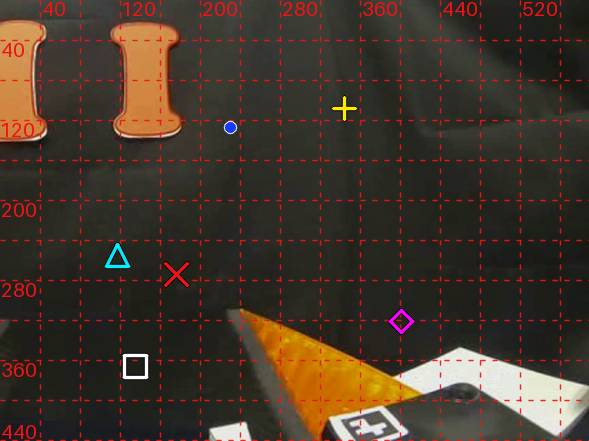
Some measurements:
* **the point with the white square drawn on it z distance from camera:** 1145 mm.
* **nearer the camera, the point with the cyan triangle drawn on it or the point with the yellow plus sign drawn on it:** The point with the cyan triangle drawn on it.
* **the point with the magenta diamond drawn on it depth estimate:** 1298 mm.
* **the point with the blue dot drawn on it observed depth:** 1171 mm.
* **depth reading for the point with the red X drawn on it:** 1145 mm.
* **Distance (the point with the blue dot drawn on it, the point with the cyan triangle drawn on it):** 489 mm.
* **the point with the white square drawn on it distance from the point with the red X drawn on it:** 335 mm.
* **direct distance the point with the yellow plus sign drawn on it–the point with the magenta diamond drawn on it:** 754 mm.
